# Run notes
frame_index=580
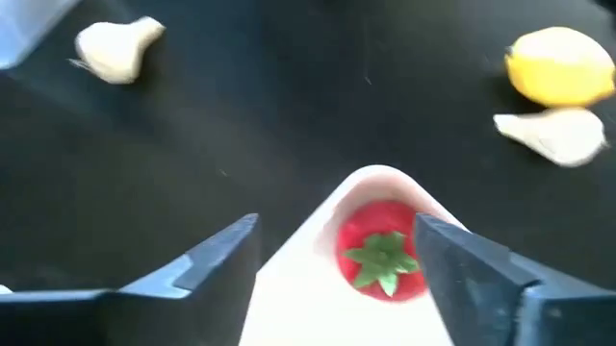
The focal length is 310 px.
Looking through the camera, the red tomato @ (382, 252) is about 19 centimetres away.
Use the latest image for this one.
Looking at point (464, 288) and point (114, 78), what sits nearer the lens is point (464, 288).
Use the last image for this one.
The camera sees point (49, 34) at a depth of 30 centimetres.
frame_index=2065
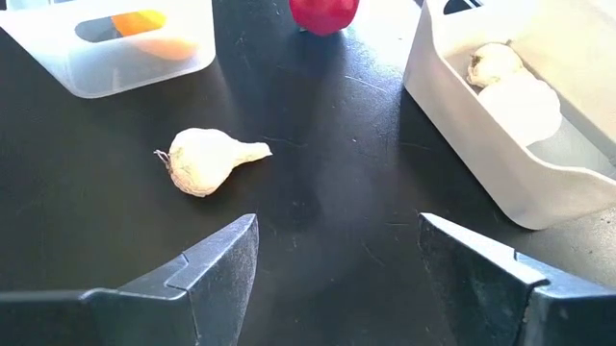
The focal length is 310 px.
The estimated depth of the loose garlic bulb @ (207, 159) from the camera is 20 centimetres.
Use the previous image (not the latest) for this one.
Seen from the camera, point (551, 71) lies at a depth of 22 centimetres.
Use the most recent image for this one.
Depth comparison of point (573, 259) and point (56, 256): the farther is point (573, 259).
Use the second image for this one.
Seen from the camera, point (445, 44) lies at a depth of 29 centimetres.
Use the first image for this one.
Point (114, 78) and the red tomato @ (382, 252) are 26 centimetres apart.
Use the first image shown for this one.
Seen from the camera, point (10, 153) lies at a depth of 29 centimetres.
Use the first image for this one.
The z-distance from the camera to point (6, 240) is 28 centimetres.
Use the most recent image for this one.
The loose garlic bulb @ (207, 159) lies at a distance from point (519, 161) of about 20 centimetres.
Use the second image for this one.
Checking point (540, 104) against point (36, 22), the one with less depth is point (36, 22).
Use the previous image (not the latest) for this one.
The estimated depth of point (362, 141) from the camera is 27 centimetres.
